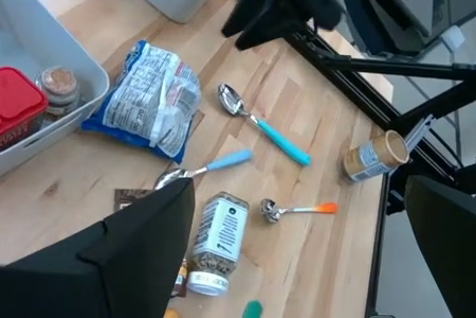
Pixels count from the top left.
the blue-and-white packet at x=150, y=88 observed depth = 39.9 cm
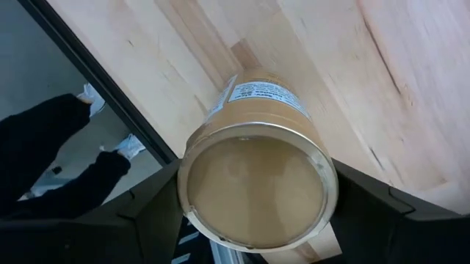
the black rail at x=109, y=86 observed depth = 20.5 cm
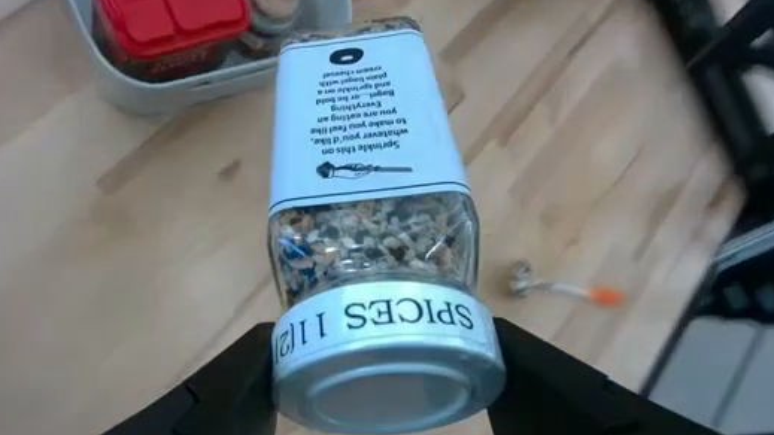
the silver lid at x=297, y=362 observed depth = 8.0 cm
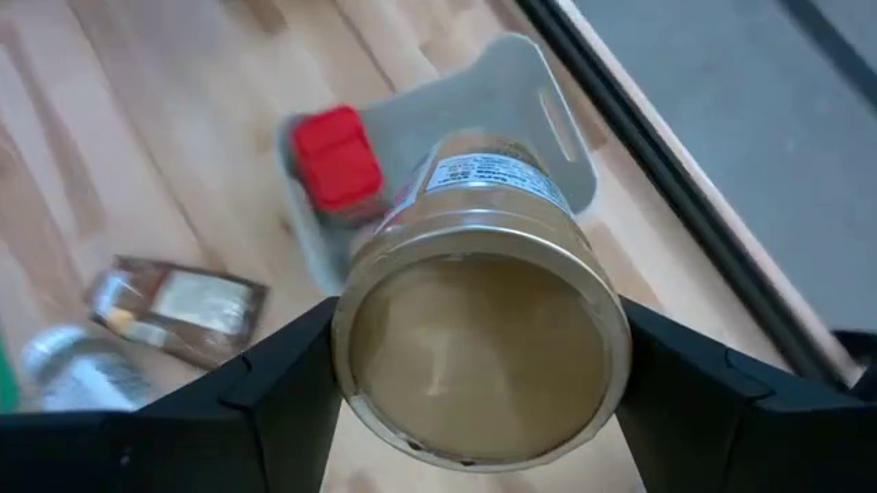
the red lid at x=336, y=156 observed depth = 29.3 cm
